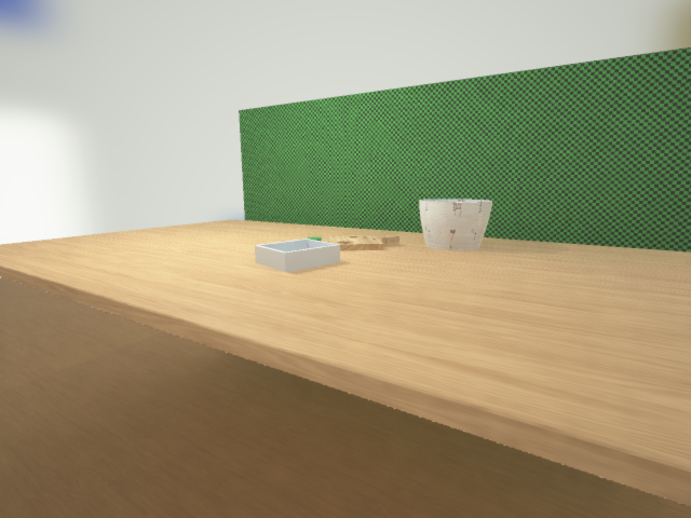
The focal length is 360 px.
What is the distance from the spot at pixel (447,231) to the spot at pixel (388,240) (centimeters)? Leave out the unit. 18
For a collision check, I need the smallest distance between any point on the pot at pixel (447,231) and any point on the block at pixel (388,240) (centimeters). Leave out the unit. 7
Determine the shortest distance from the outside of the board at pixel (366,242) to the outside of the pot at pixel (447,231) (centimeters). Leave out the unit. 14
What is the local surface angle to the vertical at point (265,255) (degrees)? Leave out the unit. 1
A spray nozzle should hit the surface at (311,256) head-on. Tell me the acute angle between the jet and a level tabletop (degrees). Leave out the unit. 0
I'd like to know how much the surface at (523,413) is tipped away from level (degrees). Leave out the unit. 2
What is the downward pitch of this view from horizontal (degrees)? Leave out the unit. 12
